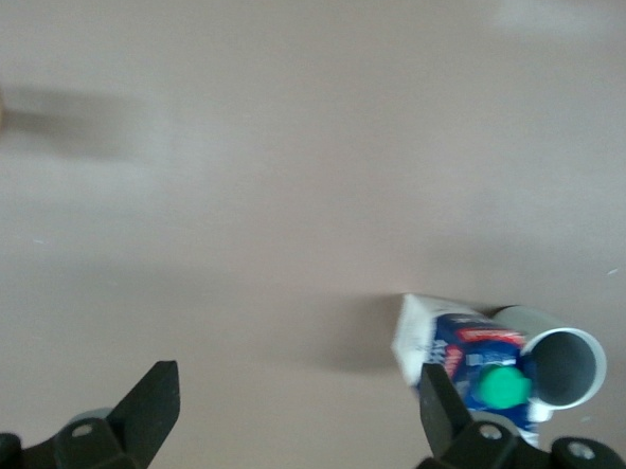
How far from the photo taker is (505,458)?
0.094 meters

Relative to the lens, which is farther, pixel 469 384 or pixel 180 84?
pixel 180 84

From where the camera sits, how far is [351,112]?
475mm

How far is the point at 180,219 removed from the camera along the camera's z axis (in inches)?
19.46

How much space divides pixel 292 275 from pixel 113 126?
0.276 metres

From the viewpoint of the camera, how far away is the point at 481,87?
1.527ft

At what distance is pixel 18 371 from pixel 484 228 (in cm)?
59.8

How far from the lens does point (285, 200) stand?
0.487 m

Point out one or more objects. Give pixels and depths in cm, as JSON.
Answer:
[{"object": "mug", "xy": [560, 364], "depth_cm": 44.5}, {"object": "carton", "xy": [460, 349], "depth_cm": 32.0}]

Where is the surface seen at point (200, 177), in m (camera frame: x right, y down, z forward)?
(-0.133, -0.068, 0.489)

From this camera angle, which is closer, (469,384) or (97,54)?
(469,384)

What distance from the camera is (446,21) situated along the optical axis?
0.461 meters

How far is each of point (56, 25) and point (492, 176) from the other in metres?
0.538

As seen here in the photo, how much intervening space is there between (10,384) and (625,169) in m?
0.791

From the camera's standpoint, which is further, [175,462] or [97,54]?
[175,462]

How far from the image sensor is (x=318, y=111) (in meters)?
0.477

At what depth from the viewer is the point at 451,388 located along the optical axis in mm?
129

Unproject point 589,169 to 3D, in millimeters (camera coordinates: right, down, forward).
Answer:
(324, -76, 467)
